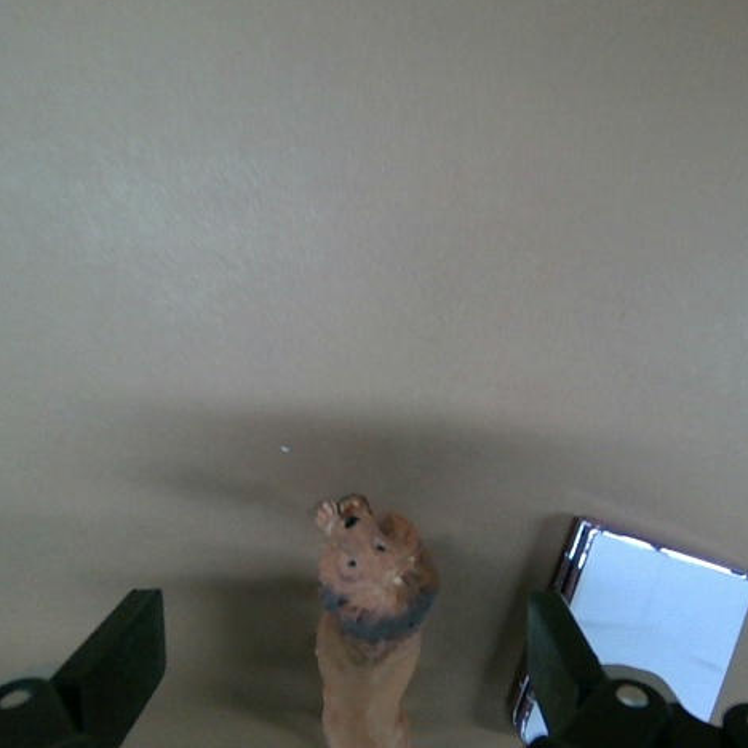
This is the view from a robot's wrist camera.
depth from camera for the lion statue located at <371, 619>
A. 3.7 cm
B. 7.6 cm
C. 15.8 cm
C
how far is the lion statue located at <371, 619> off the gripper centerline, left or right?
right 0.6 cm
